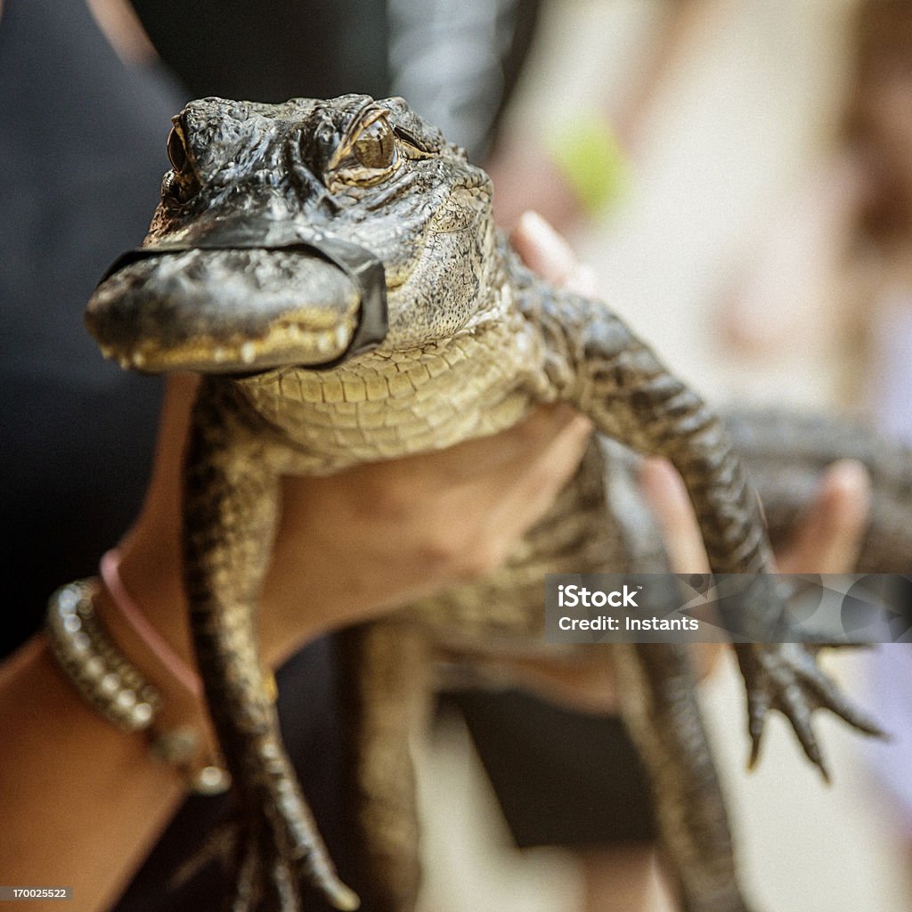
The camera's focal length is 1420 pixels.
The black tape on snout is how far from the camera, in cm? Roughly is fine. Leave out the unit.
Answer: 26
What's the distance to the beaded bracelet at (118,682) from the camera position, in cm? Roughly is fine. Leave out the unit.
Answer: 35
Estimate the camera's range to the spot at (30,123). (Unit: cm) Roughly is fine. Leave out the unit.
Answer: 33
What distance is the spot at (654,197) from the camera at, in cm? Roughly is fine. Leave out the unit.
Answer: 37
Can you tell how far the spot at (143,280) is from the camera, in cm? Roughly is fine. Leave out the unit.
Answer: 25
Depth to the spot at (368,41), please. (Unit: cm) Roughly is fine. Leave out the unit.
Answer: 32
